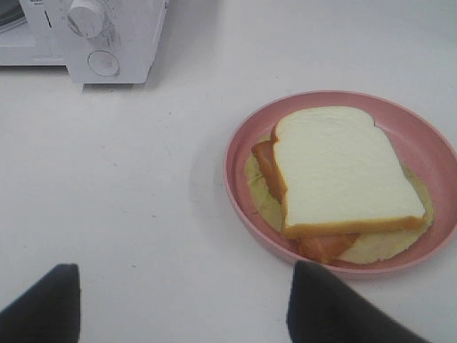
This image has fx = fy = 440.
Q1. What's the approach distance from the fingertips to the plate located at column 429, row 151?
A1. 297 mm

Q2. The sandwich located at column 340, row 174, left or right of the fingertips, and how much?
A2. right 136 mm

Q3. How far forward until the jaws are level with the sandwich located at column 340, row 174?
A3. 248 mm

